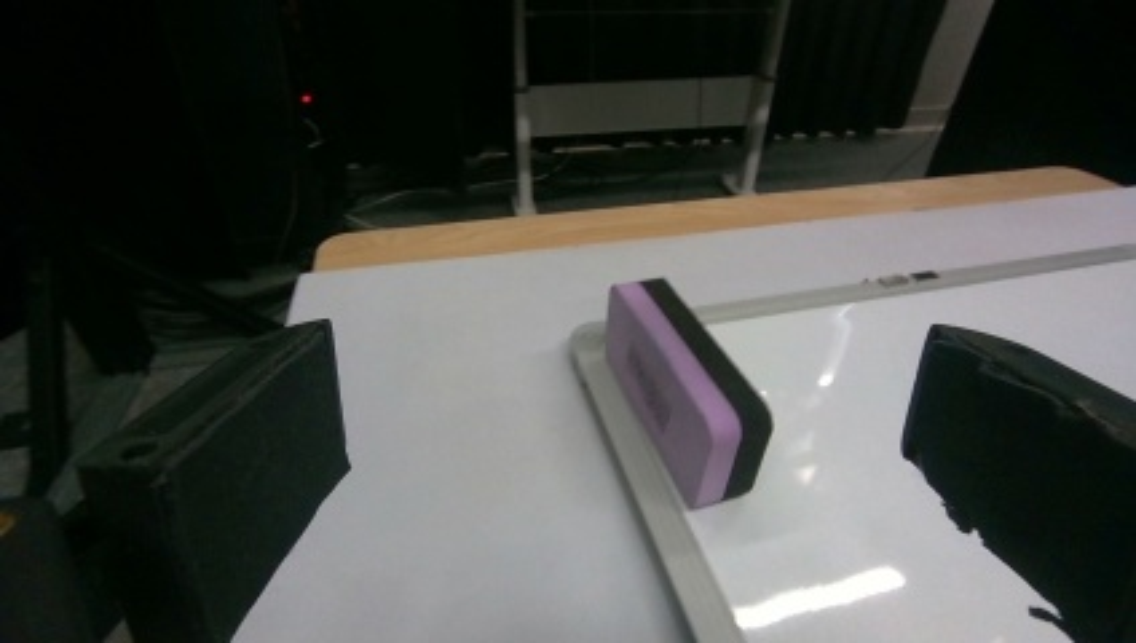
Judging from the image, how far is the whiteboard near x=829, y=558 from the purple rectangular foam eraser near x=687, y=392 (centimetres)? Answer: 8.7
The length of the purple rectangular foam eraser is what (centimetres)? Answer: 11.0
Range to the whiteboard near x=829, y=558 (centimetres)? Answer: 22.9
